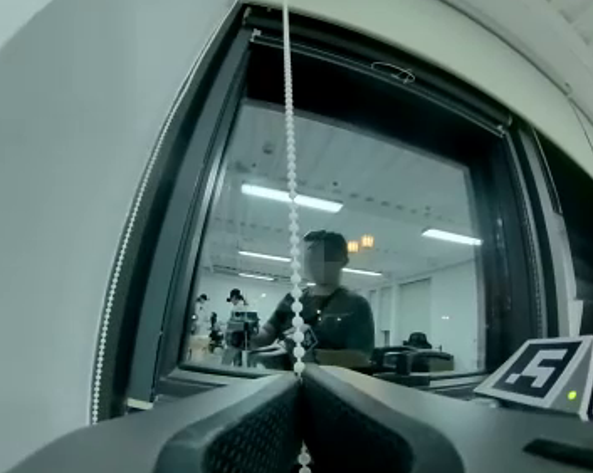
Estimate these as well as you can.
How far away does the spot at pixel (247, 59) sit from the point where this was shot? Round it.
roughly 50 cm
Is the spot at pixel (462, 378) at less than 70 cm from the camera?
yes
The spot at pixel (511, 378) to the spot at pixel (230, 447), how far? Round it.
roughly 19 cm
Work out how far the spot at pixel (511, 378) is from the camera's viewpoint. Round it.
roughly 13 cm
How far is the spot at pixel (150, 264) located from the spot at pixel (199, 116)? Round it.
roughly 25 cm
